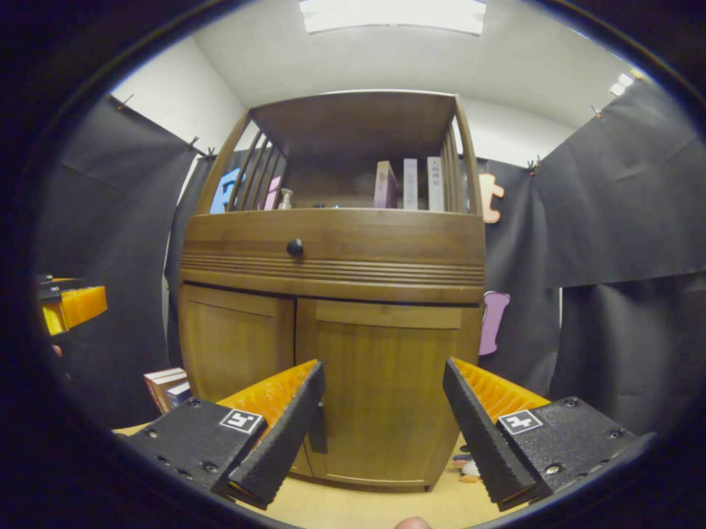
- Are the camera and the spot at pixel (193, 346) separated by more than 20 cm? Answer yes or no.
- yes
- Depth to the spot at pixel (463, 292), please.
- 29.4 cm
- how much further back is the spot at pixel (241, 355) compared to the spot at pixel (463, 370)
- 23.0 cm
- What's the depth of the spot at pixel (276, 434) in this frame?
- 6.5 cm
